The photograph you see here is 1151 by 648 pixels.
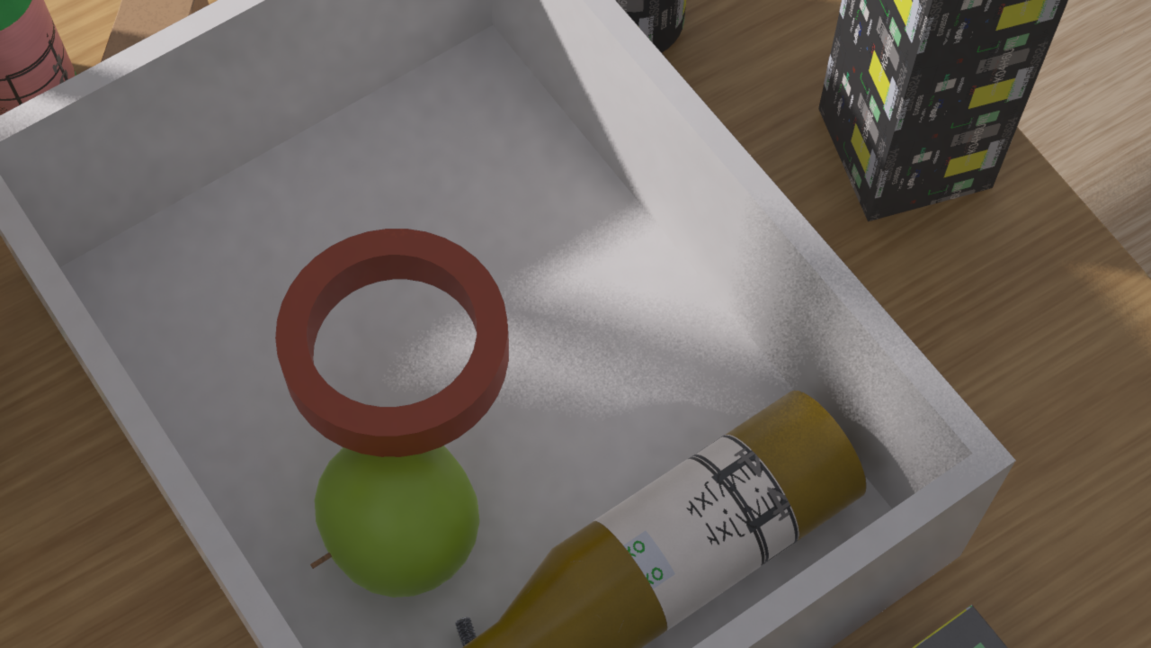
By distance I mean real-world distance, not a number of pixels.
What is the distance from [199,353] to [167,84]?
0.450 feet

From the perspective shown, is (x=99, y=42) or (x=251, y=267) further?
(x=99, y=42)

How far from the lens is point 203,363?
2.914 feet

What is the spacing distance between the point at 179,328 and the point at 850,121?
0.362m

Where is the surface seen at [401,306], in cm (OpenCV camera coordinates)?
(-8.9, -0.9, 90.3)

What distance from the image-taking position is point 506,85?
37.96 inches

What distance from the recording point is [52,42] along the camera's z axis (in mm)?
912

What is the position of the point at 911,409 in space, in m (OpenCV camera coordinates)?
(0.147, 0.038, 0.770)

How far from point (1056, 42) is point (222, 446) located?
118.5cm

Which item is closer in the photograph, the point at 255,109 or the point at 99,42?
the point at 255,109

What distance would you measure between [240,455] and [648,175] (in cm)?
24.8

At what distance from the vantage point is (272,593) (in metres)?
0.834

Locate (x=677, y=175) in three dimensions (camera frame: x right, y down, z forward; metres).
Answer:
(0.050, -0.073, 0.861)

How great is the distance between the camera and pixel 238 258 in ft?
3.003

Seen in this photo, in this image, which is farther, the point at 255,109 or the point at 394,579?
the point at 255,109

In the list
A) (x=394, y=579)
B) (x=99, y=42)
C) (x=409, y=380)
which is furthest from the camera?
(x=99, y=42)

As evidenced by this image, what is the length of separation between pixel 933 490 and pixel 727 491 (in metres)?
0.101

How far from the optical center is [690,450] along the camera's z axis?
866 millimetres

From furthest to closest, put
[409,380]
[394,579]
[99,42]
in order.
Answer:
[99,42] → [409,380] → [394,579]

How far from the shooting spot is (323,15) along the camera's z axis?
34.76 inches

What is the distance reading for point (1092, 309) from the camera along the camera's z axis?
0.905m

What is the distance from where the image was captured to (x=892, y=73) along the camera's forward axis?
831 millimetres

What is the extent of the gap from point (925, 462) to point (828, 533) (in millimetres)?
80
